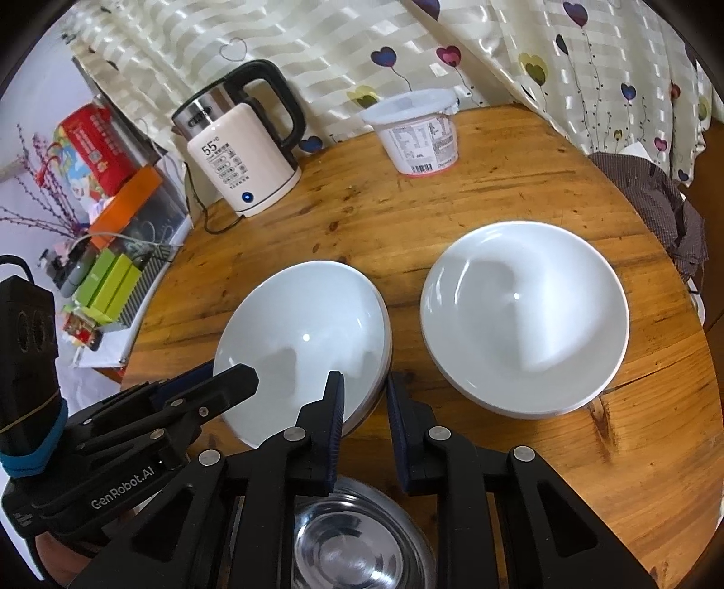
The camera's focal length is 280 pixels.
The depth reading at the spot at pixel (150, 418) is 8.9 centimeters.
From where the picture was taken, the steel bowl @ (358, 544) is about 12.9 centimeters away.
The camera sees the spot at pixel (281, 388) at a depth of 17.0 centimeters.
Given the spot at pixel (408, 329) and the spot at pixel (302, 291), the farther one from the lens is the spot at pixel (408, 329).
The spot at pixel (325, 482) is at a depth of 6.4 centimeters.
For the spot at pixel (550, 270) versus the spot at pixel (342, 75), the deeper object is the spot at pixel (342, 75).
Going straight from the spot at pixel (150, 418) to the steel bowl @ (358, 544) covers 14.1 centimeters.
